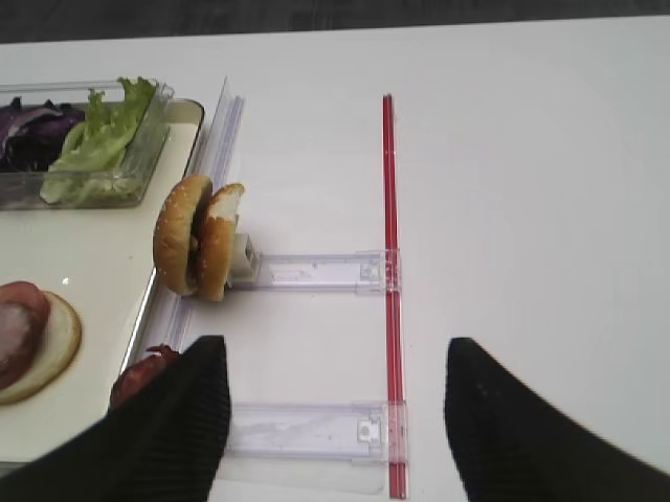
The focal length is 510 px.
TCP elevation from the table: 9.0 inches
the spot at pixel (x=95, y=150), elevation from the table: 1.8 inches
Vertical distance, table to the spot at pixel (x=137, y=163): 1.3 inches
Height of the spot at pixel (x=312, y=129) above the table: 0.0 inches
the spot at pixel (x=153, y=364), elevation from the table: 2.4 inches
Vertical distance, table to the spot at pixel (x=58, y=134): 1.3 inches
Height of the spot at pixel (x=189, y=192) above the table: 3.4 inches
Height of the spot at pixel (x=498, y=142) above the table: 0.0 inches
